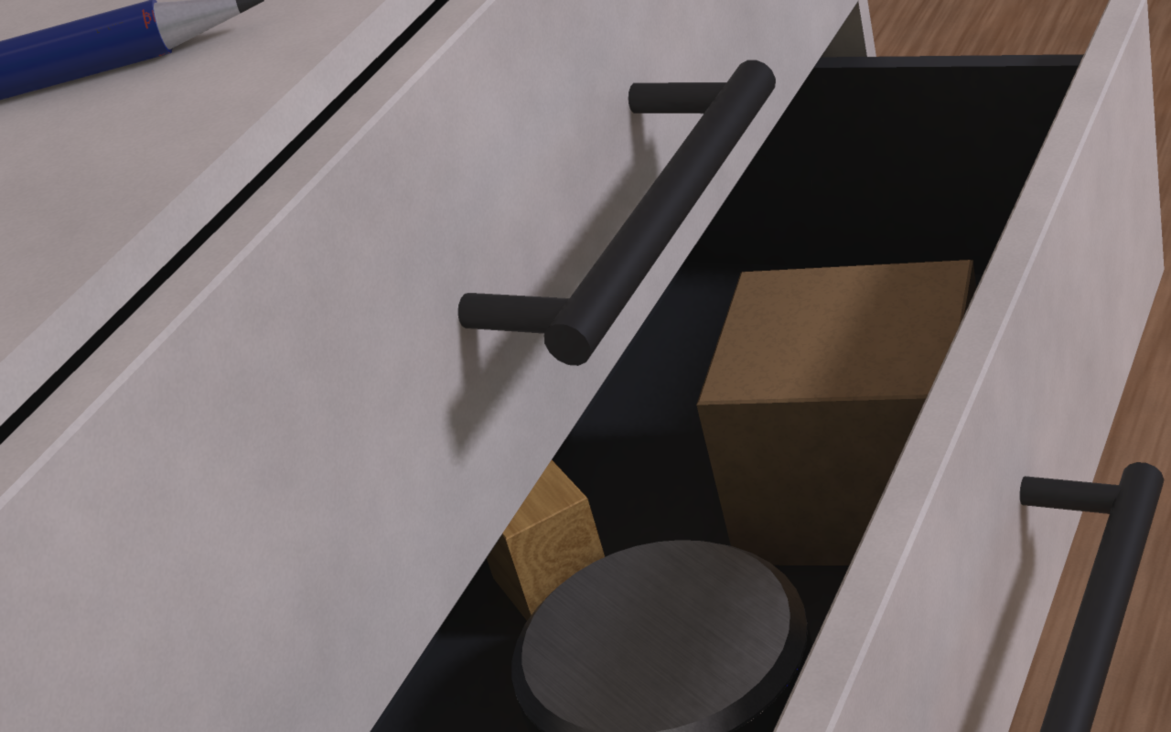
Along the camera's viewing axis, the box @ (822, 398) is fifty-three centimetres out.
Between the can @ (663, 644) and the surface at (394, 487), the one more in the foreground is the surface at (394, 487).
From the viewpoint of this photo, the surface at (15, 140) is thirty-eight centimetres away.
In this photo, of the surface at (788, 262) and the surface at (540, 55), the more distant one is the surface at (788, 262).
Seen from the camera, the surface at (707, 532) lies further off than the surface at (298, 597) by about twenty-four centimetres.
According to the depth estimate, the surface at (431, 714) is fifty-six centimetres from the camera.
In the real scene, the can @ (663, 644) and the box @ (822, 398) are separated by nine centimetres, point to point.
